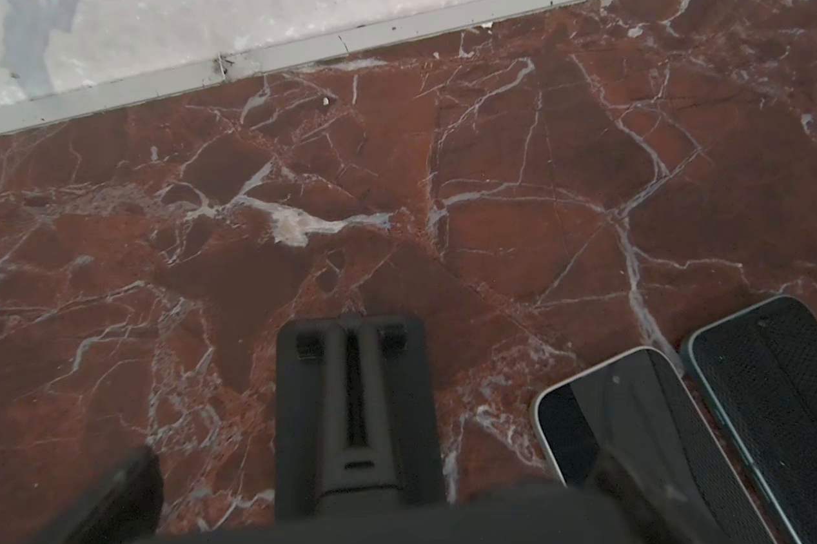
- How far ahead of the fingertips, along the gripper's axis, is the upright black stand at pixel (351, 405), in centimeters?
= 4.7
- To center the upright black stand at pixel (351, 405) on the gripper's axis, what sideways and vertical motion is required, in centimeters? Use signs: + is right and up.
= (-0.6, -3.5)
